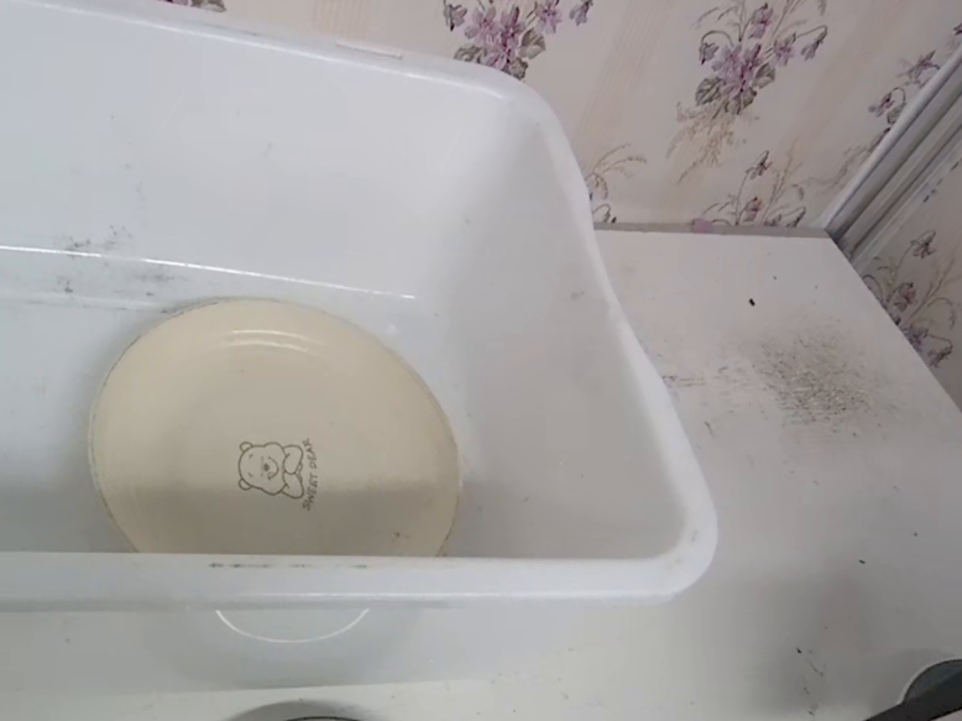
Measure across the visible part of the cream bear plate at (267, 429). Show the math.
Actual span: about 19.5 cm
Edge pixels: (91, 425), (450, 430)
Span in the image = sqrt((450 - 91)^2 + (430 - 425)^2) = 359 px
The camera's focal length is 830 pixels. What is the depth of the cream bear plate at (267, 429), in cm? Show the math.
Depth = focal length * actual span / span in the image = 830 * 19.5 / 359 = 45.1 cm
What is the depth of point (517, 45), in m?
0.60
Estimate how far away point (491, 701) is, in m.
0.42
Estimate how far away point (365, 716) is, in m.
0.40
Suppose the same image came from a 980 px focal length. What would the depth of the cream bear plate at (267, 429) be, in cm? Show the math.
Depth = focal length * actual span / span in the image = 980 * 19.5 / 359 = 53.2 cm
